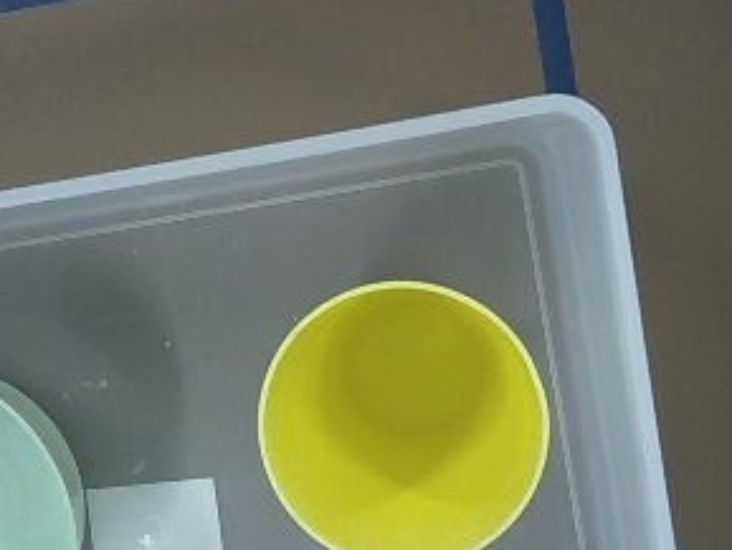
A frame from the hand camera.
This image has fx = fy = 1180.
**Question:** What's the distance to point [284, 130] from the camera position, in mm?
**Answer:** 388

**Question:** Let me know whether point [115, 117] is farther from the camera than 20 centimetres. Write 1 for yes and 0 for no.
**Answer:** 1

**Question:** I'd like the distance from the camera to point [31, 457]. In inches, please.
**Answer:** 15.8

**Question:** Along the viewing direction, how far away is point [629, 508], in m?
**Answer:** 0.334

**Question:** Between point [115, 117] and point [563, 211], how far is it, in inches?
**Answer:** 6.0

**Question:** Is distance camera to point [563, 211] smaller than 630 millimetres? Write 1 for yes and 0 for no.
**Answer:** 1

